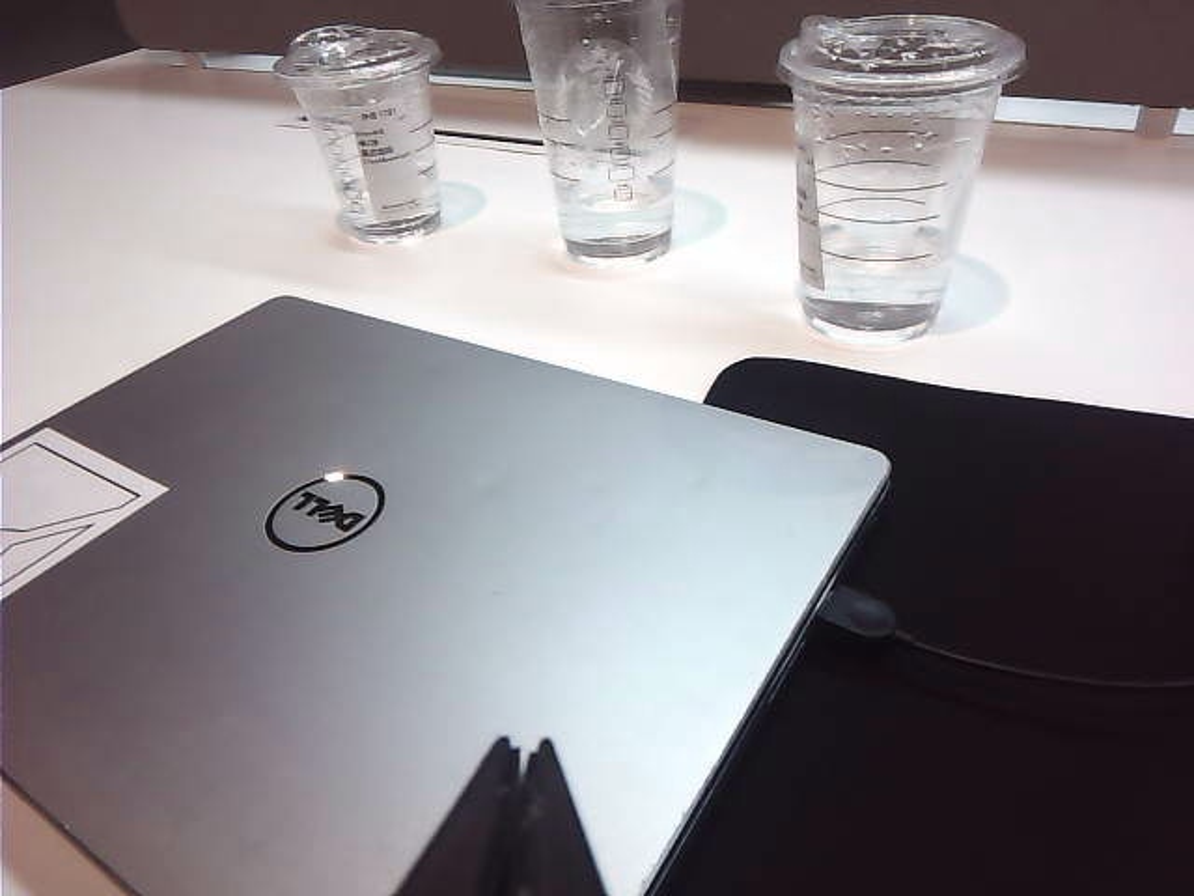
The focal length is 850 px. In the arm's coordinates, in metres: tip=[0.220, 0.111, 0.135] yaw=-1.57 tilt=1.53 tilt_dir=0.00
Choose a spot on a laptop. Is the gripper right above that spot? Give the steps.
Laptop: pixel (430, 579)
Where the gripper would land: below the image
Offset right in the image ≈ -0.055 m
Offset up in the image ≈ 0.136 m
Image right, in the arm's axes = (cos(yaw), sin(yaw)) = (cos(-1.57), sin(-1.57)) = (0.001, -1.000)
Image up, in the arm's axes = (-sin(yaw), cos(yaw)) = (1.000, 0.001)
Move = offset right × image right + offset up × image up = -0.055 × (0.001, -1.000) + 0.136 × (1.000, 0.001) = (0.136, 0.055) m
Goal = tip + move = (0.220, 0.111) + (0.136, 0.055) = (0.356, 0.166) m
Length of the move = √(0.136² + 0.055²) = 0.147 m
Lined up (within 0.02 m)? 0.147 ≥ 0.02, so no
